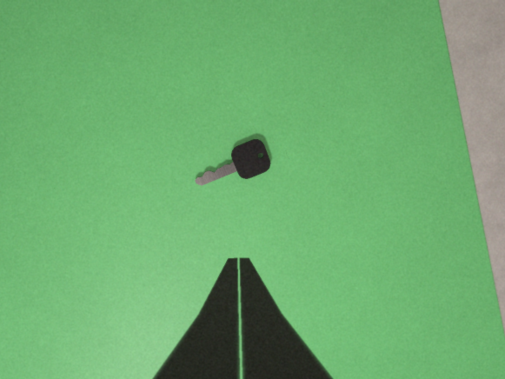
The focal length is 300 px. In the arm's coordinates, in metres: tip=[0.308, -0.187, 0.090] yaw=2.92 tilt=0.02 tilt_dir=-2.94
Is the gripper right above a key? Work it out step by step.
Key: at (241, 162)
Going straight down, the gripper lands at: (233, 184)
Gap right in the image ≈ 0.005 m
Gap up in the image ≈ 0.017 m
Image right, in the arm's axes = (cos(yaw), sin(yaw)) = (cos(2.92), sin(2.92)) = (-0.976, 0.220)
Image up, in the arm's axes = (-sin(yaw), cos(yaw)) = (-0.220, -0.976)
Move = gap right · image right + gap up · image up = 0.005 · (-0.976, 0.220) + 0.017 · (-0.220, -0.976) = (-0.009, -0.015) m
New position = tip + move = (0.308, -0.187) + (-0.009, -0.015) = (0.299, -0.202) m
Distance to move = √((-0.009)² + (-0.015)²) = 0.017 m
Lined up (within 0.02 m)? 0.017 < 0.02, so yes
